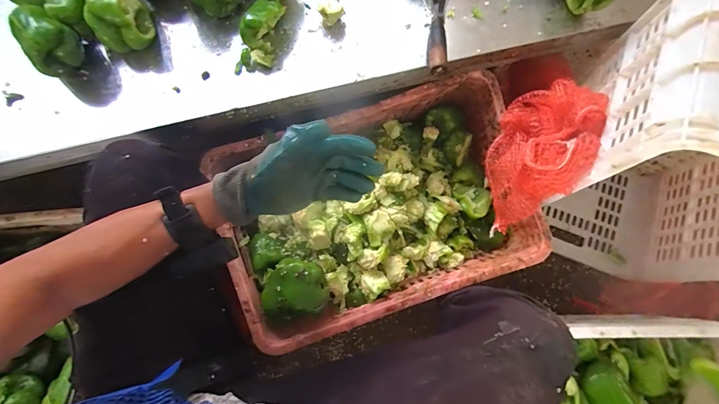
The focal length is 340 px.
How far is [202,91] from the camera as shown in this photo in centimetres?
49.6

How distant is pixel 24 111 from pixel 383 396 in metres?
0.62

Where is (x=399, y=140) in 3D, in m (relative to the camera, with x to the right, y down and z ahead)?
(0.081, -0.124, 0.676)

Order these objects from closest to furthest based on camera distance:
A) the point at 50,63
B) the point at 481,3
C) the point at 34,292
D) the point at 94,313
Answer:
the point at 34,292 → the point at 94,313 → the point at 50,63 → the point at 481,3

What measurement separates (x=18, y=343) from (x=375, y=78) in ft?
1.66

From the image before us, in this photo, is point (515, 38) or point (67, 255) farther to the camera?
point (515, 38)

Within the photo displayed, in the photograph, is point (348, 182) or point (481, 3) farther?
point (481, 3)

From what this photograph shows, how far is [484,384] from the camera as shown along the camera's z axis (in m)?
0.34

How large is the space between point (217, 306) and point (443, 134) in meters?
0.50

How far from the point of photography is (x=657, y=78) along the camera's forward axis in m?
0.42

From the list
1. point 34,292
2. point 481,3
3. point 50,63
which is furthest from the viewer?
point 481,3

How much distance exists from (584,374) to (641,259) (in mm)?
351

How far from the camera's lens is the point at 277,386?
0.47m

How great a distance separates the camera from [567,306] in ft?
2.58

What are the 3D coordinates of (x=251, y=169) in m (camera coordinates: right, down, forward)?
(-0.120, -0.036, 0.376)

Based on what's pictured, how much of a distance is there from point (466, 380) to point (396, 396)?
84 millimetres

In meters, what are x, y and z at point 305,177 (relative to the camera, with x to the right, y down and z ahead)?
(-0.067, -0.030, 0.416)

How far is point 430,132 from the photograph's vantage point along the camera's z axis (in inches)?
25.76

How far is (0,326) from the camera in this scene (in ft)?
0.94

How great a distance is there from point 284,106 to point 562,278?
29.06 inches

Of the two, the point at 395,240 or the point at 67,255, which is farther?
the point at 395,240

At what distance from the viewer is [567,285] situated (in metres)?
0.80

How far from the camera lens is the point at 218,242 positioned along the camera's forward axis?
15.56 inches
